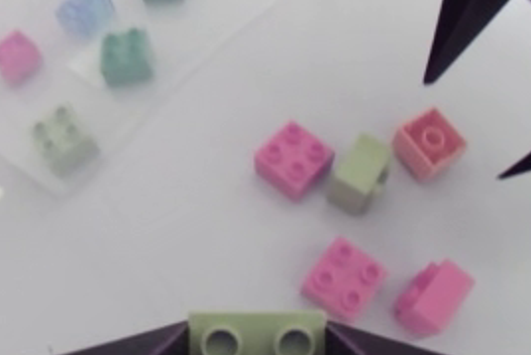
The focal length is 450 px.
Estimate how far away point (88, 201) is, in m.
0.250
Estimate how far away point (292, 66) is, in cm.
28.4
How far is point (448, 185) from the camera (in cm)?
24.9
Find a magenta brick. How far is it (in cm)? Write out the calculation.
Location: (347, 274)
Edge pixels: (319, 262), (370, 300)
Apparent size = sqrt((370 - 319)^2 + (300 - 262)^2) = 64 px
Actual size: about 3.1 cm
Depth = focal length * actual size / apparent size = 450 * 3.1 / 64 = 21.8 cm
